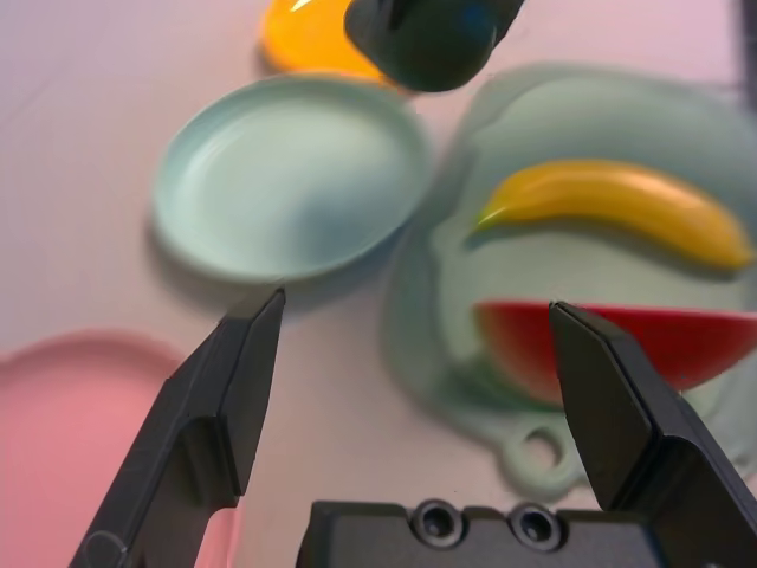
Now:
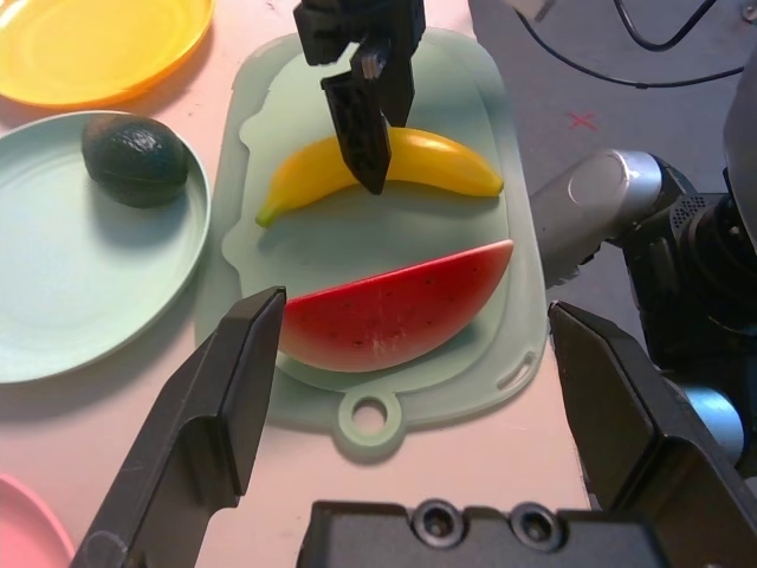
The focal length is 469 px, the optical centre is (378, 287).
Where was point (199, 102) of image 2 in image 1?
[440, 100]
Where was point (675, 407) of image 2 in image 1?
on the gripper
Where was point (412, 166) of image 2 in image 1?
[649, 212]
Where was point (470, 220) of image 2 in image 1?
[698, 286]
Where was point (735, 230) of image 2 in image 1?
out of view
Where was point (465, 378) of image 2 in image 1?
hidden
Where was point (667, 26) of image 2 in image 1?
out of view
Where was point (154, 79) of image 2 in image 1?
hidden
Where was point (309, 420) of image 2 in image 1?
[478, 427]
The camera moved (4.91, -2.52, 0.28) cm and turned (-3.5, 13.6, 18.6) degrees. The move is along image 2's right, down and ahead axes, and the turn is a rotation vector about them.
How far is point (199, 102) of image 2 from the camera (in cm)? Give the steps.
In image 1: (440, 100)
Lens distortion: small
With the camera's turn undone = (440, 100) rotated by (3.5, -13.6, -18.6) degrees = (260, 72)
Disparity in x = 260 - 199 = 61 px
Pixels from centre = 260 - 378 = -118 px
Depth = (focal length × move right - pixels from centre × move ahead) / disparity = (469 × 4.91 - (-118) × 0.28) / 61 = (2302.79 - (-33.04)) / 61 = 2335.83 / 61 = 38.3 cm
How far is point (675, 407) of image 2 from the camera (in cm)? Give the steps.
In image 1: it moves with the camera, so can't triangulate
Estimated depth ≈ 8.2 cm
